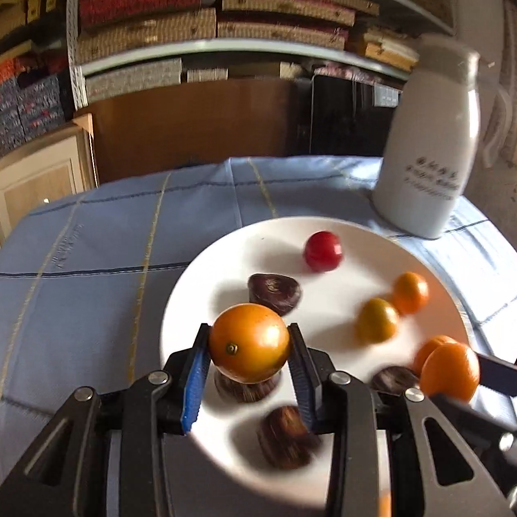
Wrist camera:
With +z pointing forward from the camera, does the smooth orange at 248,336 have the lesser z coordinate compared with the tall white thermos jug?
Answer: yes
Would the tall white thermos jug sit on the left once the photo is rotated through 180 degrees?
Answer: yes
If the camera moved only as far as the smooth orange at 248,336 is away, would it still fall short of the tall white thermos jug?
Answer: yes
Would light from a torch held at the smooth orange at 248,336 have to travel right or left across the picture to reach the tall white thermos jug?
Answer: right
Discarding the one that sits lower in the picture, which of the tall white thermos jug or the smooth orange at 248,336 is kept?
Answer: the tall white thermos jug
